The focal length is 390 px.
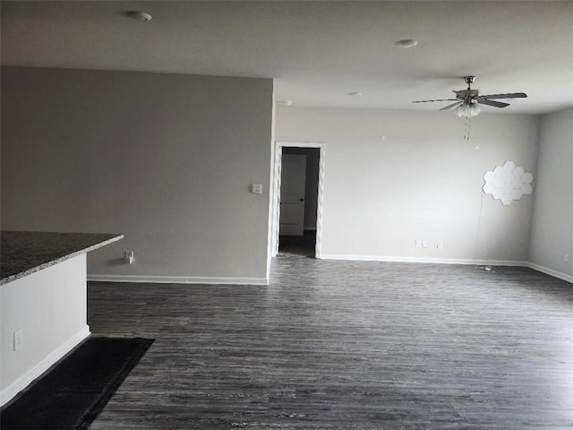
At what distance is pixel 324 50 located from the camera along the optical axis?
12.4ft

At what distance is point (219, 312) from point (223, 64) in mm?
2753

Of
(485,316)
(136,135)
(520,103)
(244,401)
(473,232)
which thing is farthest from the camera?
(473,232)

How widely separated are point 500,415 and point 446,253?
4.94 m

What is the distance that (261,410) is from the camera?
235 cm

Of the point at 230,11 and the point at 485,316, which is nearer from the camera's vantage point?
the point at 230,11

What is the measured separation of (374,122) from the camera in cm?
693

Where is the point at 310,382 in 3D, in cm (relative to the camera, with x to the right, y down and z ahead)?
(17, 117, 269)

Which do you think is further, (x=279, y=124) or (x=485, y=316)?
(x=279, y=124)

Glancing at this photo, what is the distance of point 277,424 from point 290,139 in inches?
214

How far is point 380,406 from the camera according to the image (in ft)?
8.04

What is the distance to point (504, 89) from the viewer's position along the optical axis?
16.5 ft

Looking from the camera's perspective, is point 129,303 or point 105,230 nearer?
point 129,303

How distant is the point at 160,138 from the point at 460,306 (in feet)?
14.0

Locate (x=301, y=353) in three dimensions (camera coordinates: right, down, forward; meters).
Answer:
(0.12, 1.13, 3.16)

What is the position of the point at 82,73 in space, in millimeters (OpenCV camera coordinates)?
(-2585, -1789, 4895)

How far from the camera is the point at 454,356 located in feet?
10.6

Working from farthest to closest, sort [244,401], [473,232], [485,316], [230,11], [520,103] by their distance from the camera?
[473,232], [520,103], [485,316], [230,11], [244,401]

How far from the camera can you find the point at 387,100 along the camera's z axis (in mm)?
6109

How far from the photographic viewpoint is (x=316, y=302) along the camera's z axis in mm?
4539

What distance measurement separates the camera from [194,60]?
4.29 metres

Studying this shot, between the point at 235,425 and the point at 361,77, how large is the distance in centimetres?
404

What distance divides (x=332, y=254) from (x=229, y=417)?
5.01m
